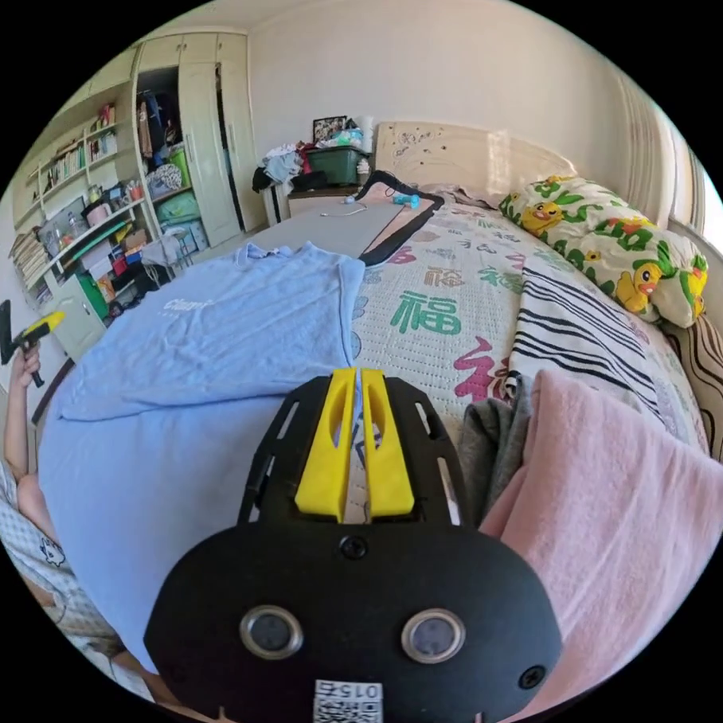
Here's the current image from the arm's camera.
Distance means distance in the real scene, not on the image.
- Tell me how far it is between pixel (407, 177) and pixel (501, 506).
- 85.9 inches or so.
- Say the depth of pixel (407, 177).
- It's 60.0 inches away.
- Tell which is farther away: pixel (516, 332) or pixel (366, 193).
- Looks like pixel (366, 193).
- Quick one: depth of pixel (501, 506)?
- Approximately 4.0 inches.
